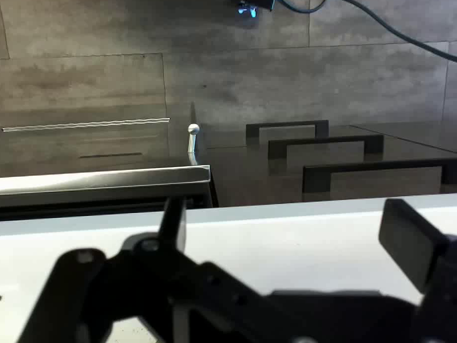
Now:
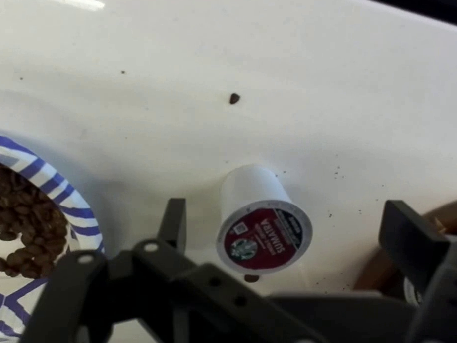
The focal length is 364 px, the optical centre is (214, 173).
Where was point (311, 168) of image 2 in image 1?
hidden
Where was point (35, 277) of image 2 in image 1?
out of view
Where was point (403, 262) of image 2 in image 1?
on the gripper
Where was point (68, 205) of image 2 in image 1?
out of view
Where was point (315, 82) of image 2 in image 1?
[38, 277]
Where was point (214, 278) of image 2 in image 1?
on the gripper
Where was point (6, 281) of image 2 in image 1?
out of view
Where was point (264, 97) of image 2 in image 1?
[15, 292]
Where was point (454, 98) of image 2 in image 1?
hidden
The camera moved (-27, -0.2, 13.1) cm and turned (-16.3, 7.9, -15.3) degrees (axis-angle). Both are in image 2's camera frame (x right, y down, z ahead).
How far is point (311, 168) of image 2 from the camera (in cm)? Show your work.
In image 1: hidden, so can't triangulate
Depth by eye ≈ 21.8 cm
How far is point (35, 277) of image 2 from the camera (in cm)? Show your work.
In image 1: out of view, so can't triangulate
Depth by eye ≈ 23.2 cm
